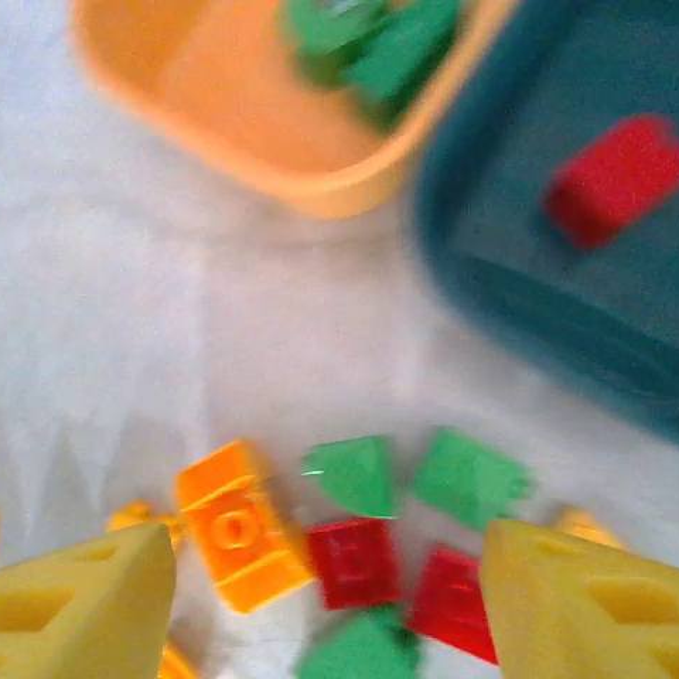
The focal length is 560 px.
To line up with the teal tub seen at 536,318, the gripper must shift right.
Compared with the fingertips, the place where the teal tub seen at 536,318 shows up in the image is higher.
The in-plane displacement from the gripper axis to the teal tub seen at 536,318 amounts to 3.6 inches right and 1.0 inches down.
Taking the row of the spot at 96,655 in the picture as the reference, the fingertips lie above it.
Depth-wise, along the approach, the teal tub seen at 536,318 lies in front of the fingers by 6.0 inches.
